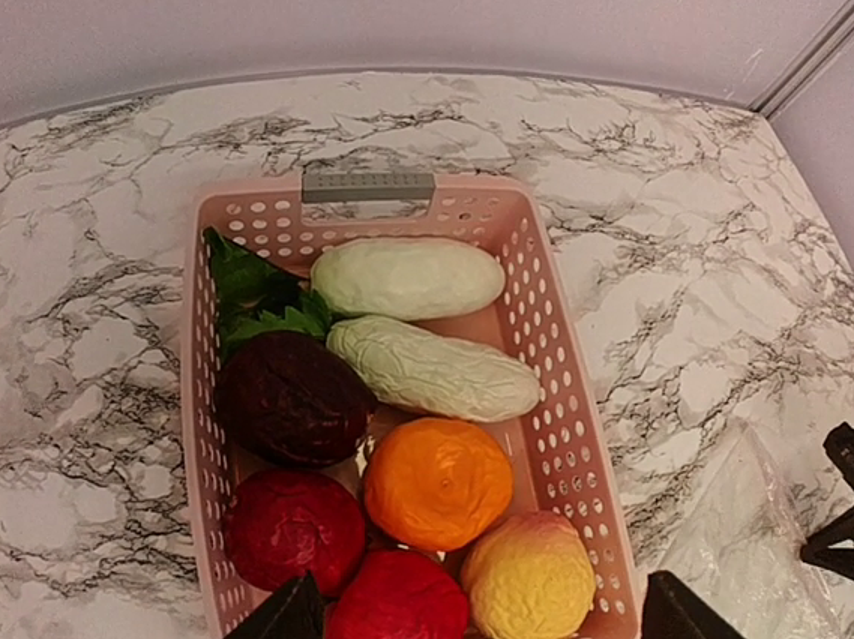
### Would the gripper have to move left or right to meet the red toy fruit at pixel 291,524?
Left

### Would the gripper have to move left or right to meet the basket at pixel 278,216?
Left

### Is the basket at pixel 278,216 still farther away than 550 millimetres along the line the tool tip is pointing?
No

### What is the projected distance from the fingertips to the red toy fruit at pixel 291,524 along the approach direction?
0.10 metres

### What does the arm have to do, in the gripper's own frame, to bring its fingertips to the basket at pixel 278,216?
Left: 0.12 metres, up: 0.04 metres, forward: 0.23 metres

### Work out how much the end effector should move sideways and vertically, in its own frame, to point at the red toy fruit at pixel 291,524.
Left: 0.09 metres, down: 0.08 metres

